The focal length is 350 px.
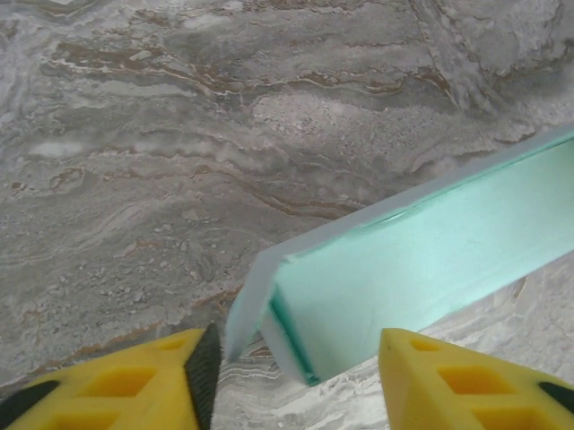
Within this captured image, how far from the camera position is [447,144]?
0.885ft

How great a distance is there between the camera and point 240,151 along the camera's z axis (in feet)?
0.817

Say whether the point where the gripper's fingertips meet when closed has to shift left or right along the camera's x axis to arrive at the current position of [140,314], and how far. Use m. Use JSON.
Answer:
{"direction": "left", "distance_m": 0.088}

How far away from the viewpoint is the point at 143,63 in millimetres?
271

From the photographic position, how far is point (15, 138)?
0.235 meters

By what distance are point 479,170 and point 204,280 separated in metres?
0.158

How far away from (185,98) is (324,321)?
0.699 ft

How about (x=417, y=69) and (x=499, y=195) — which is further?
(x=417, y=69)

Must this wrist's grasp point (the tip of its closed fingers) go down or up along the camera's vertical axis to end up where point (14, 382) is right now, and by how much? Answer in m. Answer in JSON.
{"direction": "down", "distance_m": 0.053}

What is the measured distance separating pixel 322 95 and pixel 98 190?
0.577 feet

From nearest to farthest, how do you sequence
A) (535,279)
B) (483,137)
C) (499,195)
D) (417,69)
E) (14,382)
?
(499,195) < (14,382) < (535,279) < (483,137) < (417,69)

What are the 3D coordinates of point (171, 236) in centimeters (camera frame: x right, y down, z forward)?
(-7.5, 1.3, 22.1)

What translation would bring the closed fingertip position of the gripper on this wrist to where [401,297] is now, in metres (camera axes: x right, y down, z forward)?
(0.035, -0.007, 0.025)

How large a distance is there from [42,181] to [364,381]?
0.236 metres

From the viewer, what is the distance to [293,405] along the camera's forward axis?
0.191m

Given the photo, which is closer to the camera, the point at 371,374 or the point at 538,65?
the point at 371,374

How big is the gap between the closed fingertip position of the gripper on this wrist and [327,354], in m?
0.022

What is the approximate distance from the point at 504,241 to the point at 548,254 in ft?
0.058

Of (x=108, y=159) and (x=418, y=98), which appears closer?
(x=108, y=159)

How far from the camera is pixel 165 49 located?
0.912 ft

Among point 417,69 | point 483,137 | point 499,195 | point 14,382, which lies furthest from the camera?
point 417,69

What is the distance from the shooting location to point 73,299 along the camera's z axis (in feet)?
0.658

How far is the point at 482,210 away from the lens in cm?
12.7

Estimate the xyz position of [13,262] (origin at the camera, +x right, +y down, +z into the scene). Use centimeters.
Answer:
(-16.4, 2.8, 20.5)

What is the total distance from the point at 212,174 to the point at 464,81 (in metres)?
0.226

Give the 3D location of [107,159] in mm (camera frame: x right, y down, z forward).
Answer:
(-124, -38, 236)

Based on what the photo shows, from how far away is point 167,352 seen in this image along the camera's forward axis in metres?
0.075
